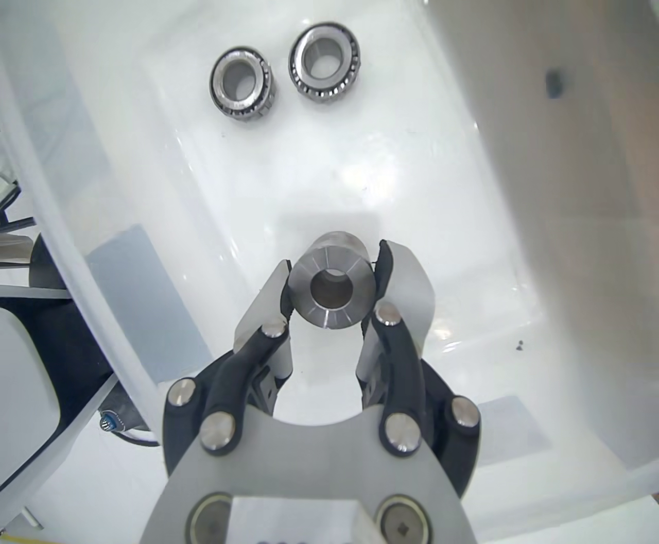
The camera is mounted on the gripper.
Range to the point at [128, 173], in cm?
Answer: 17 cm.
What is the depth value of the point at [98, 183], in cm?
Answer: 18 cm.
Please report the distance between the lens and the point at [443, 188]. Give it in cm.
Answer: 14 cm.
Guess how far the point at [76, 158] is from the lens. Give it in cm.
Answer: 18 cm.
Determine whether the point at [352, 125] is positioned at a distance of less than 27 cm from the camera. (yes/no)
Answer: Yes.
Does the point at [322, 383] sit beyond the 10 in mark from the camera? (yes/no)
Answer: No.
